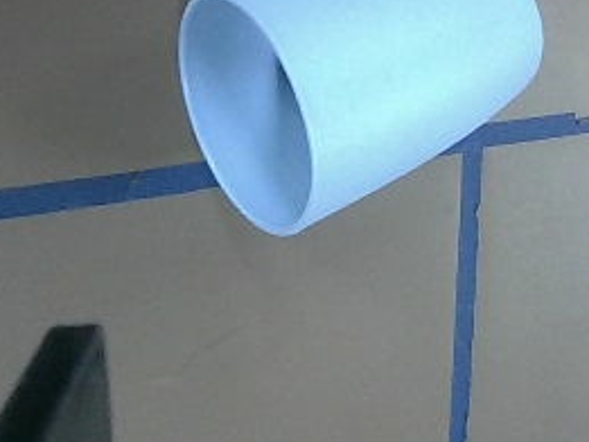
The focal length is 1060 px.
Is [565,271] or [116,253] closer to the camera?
[116,253]

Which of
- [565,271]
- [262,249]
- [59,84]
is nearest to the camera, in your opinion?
[59,84]

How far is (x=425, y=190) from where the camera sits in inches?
16.29

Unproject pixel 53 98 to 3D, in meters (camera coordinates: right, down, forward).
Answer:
(-0.076, -0.039, 0.334)

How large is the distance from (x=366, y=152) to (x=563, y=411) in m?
0.231

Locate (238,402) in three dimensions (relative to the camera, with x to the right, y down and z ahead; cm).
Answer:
(-2.0, 6.6, 40.0)

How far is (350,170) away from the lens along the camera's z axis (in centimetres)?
30.5

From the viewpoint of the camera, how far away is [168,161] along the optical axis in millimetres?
359

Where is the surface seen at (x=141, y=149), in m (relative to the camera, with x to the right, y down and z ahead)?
(-0.051, -0.024, 0.353)

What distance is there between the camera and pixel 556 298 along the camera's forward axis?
1.524 ft

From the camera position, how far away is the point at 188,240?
37.1 cm

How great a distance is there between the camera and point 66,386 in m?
0.130

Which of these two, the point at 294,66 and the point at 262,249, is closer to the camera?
the point at 294,66

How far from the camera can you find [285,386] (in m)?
0.408

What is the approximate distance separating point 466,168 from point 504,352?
0.088m

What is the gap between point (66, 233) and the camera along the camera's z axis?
349 millimetres

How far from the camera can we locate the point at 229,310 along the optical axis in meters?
0.386

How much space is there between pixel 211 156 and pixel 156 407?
0.097m

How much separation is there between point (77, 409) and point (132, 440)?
0.839ft

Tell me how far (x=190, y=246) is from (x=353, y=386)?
9.6 cm

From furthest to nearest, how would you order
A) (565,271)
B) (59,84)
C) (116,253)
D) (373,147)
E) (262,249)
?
(565,271) → (262,249) → (116,253) → (59,84) → (373,147)

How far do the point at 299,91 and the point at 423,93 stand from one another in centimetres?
4.6

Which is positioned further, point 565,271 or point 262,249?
point 565,271
